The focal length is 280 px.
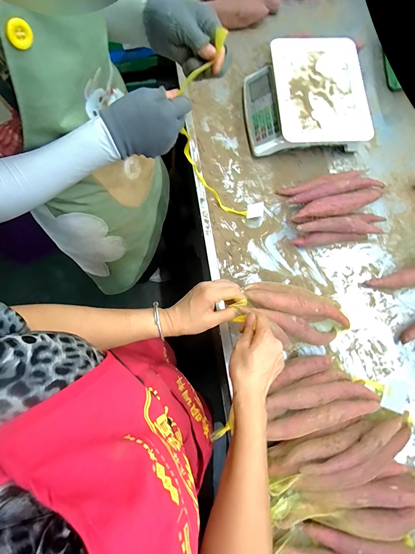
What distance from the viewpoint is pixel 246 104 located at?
0.73m

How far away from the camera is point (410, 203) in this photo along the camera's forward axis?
0.71 m

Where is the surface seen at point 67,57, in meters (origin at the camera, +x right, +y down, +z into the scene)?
(-0.160, -0.252, 0.316)

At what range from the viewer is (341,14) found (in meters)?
0.85

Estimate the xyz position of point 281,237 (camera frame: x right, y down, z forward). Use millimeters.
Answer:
(178, -96, 662)

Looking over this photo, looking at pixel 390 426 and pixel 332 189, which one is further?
pixel 332 189

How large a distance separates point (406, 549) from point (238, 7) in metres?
1.30

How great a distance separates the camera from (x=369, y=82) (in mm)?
787

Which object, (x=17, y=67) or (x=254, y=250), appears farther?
(x=254, y=250)

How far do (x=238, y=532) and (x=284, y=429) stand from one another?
0.728 ft

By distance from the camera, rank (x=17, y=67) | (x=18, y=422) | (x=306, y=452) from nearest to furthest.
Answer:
(x=18, y=422)
(x=17, y=67)
(x=306, y=452)

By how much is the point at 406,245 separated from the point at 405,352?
0.844 ft

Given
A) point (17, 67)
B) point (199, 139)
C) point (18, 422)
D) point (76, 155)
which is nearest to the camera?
point (18, 422)

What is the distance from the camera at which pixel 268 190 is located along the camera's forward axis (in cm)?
69.2

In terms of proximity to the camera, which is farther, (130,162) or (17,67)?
(130,162)

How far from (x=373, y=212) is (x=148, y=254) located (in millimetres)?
605

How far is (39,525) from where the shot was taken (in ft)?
0.55

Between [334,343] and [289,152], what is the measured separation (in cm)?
48.6

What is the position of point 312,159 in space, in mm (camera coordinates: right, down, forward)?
(275, -307, 723)

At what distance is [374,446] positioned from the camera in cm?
49.1

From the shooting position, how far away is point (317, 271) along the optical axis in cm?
65.2

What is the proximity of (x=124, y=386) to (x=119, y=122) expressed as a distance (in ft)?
1.14

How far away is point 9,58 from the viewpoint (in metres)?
0.28
